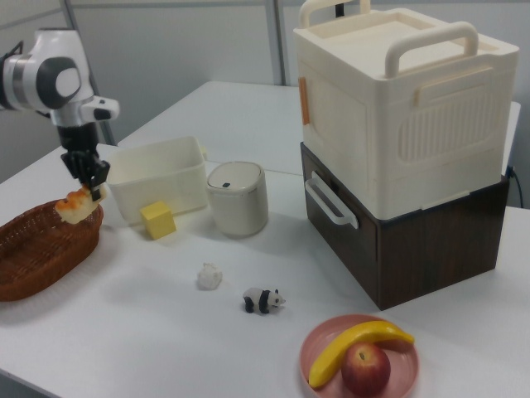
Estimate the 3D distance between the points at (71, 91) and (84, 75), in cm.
7.5
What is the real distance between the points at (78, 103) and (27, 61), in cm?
13.0
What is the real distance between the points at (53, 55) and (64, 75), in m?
0.040
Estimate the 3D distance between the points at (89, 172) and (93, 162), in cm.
3.7
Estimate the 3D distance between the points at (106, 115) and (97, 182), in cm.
14.8
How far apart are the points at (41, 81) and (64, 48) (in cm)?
9.7
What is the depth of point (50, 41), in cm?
90.3
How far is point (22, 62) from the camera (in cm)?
86.5
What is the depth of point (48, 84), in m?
0.865
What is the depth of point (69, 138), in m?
1.010
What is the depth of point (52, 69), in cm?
86.9
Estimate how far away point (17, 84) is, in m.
0.861
